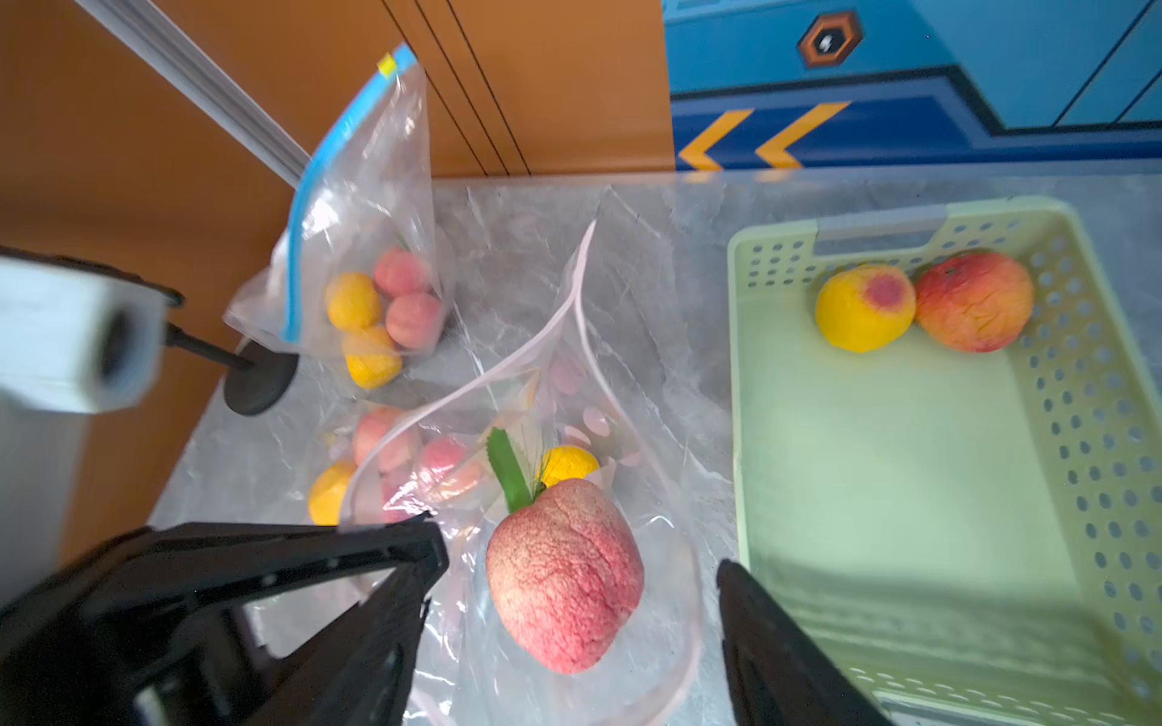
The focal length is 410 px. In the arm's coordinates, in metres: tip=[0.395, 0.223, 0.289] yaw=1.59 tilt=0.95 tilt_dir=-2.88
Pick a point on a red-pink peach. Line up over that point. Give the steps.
Red-pink peach: at (566, 578)
Spot straight below the gripper: (630, 577)
Gap right in the picture ~ -0.021 m
Gap up in the picture ~ -0.001 m
Picture right, in the arm's axes = (cos(yaw), sin(yaw)) = (cos(1.59), sin(1.59)) = (-0.019, 1.000)
Picture up, in the arm's axes = (-sin(yaw), cos(yaw)) = (-1.000, -0.019)
Move = gap right * picture right + gap up * picture up = -0.021 * (-0.019, 1.000) + (-0.001) * (-1.000, -0.019) = (0.001, -0.021) m
Goal = tip + move = (0.395, 0.223) + (0.001, -0.021) = (0.396, 0.202) m
Length of the move = sqrt(0.001**2 + (-0.021)**2) = 0.021 m
Already lined up (within 0.02 m)? 0.021 >= 0.02, so no
